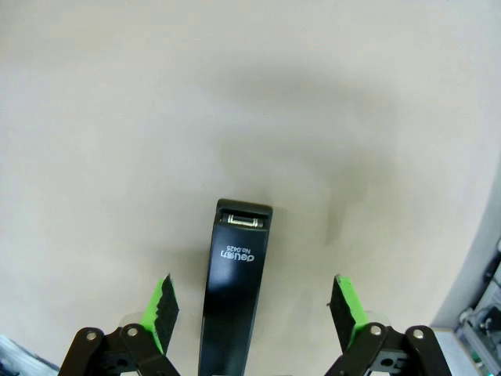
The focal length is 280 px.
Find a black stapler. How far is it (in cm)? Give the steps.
Location: (233, 291)
Edge pixels: (206, 286), (258, 294)
Size in the image = √((258 - 206)² + (294 - 286)²) = 53 px
Physical size ≈ 2.7 cm
Depth = focal length · physical size / size in the image = 280 · 2.7 / 53 = 14.3 cm
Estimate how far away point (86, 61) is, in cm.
14.4
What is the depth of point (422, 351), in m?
0.073
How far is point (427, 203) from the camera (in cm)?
16.3
